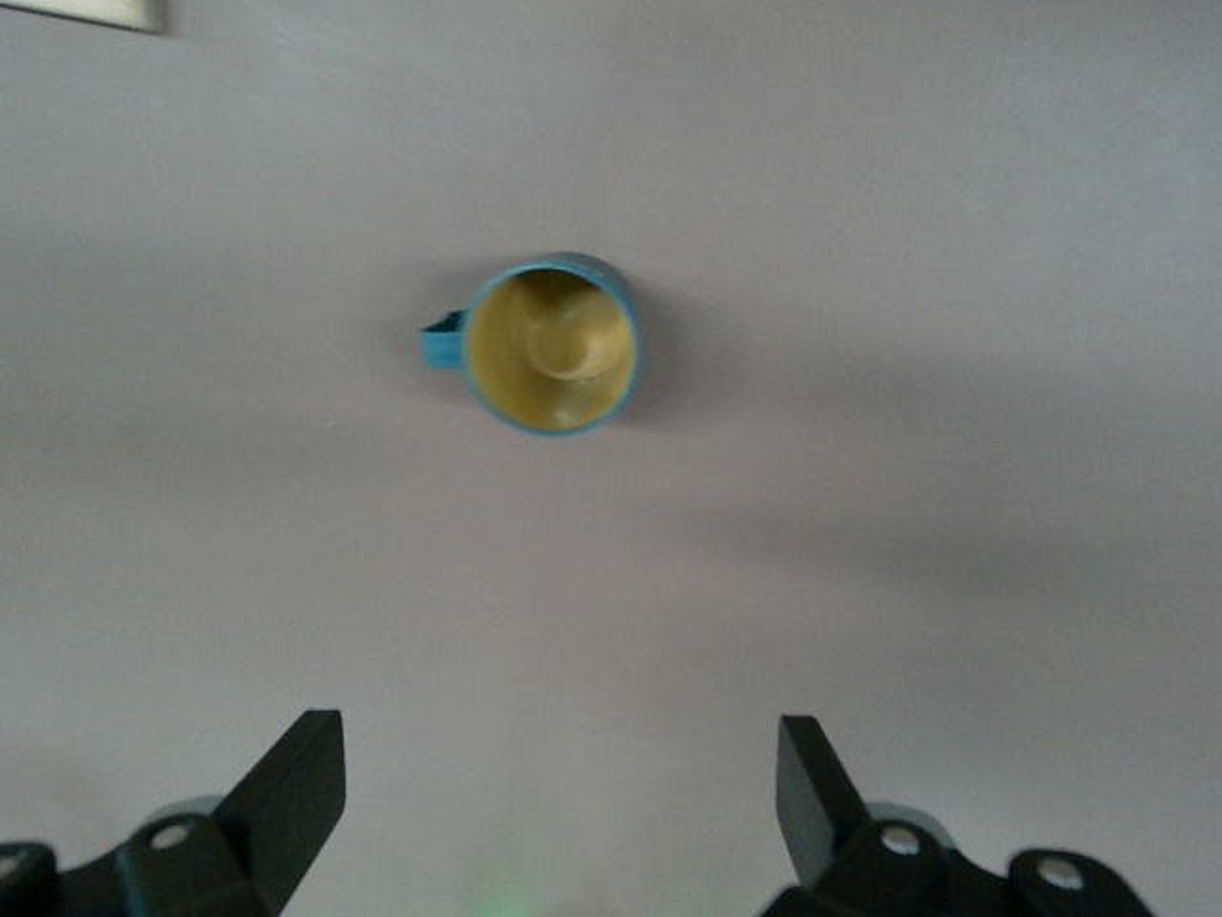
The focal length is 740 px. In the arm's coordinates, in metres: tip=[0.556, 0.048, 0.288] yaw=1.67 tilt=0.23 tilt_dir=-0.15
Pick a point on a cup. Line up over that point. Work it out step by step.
Cup: at (545, 344)
Where the gripper would land: (619, 397)
Error right in the picture ≈ -0.043 m
Error up in the picture ≈ 0.031 m
Picture right, in the arm's axes = (cos(yaw), sin(yaw)) = (cos(1.67), sin(1.67)) = (-0.099, 0.995)
Picture up, in the arm's axes = (-sin(yaw), cos(yaw)) = (-0.995, -0.099)
Move = error right × picture right + error up × picture up = -0.043 × (-0.099, 0.995) + 0.031 × (-0.995, -0.099) = (-0.027, -0.046) m
Target = tip + move = (0.556, 0.048) + (-0.027, -0.046) = (0.529, 0.002) m
Length of the move = √((-0.027)² + (-0.046)²) = 0.053 m
Lined up already (within 0.02 m)? 0.053 ≥ 0.02, so no
